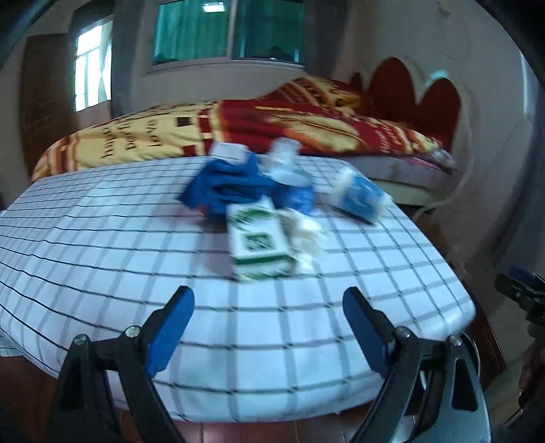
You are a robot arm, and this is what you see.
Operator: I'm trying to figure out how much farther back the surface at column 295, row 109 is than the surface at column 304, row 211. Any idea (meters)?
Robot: 0.512 m
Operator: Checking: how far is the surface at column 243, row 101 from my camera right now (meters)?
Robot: 0.944 m
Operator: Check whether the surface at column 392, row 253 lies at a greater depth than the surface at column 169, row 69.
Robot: no
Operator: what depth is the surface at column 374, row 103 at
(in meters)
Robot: 1.171 m
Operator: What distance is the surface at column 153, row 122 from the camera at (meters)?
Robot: 0.486 m
